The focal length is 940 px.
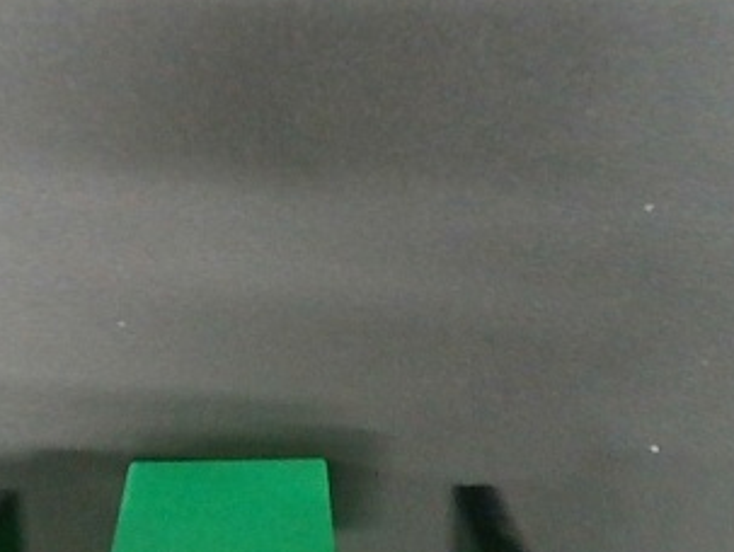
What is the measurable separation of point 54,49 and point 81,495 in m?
0.08

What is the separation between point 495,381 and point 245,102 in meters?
0.06

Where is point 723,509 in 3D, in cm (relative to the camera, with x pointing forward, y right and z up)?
(17.8, 6.4, -4.2)

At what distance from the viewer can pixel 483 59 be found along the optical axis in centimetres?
13.9

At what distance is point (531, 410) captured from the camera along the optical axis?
0.542ft

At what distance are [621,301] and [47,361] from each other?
95mm

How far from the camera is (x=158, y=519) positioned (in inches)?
5.84

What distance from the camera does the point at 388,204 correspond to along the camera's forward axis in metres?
0.15

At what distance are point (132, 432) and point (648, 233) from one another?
0.300 feet

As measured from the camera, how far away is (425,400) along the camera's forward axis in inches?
6.39

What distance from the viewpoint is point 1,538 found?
0.15 m

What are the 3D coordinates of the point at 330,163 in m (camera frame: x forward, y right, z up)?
(0.144, -0.006, 0.017)

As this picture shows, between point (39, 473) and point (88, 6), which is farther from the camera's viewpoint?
point (39, 473)

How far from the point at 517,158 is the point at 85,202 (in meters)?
0.07

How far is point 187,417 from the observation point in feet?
0.52

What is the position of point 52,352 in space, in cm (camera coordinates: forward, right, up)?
(15.2, -5.2, -1.2)

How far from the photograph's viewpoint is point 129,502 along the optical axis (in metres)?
0.15

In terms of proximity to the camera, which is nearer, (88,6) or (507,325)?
(88,6)

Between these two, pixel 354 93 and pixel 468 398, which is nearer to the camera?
pixel 354 93

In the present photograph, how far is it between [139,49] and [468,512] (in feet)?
0.28

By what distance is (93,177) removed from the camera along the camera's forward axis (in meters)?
0.14
